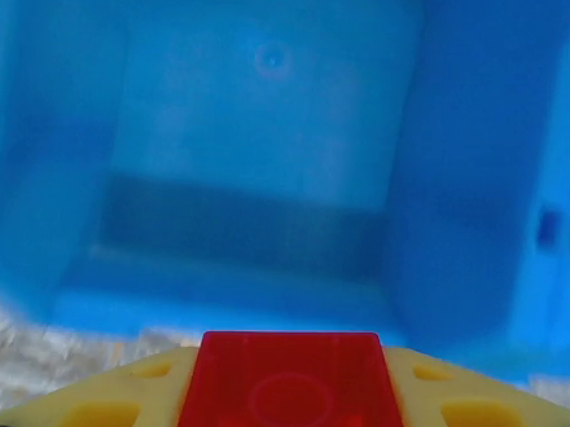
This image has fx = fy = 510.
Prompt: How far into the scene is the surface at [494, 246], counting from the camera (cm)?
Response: 15.0 cm

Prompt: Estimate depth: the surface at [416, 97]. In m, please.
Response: 0.220 m

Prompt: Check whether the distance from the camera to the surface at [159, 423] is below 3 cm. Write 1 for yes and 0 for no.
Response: 0

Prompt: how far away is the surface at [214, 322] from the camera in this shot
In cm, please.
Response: 18.2 cm

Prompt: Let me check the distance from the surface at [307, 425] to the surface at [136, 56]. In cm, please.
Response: 18.9 cm

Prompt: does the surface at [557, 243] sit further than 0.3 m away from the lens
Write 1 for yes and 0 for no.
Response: 0

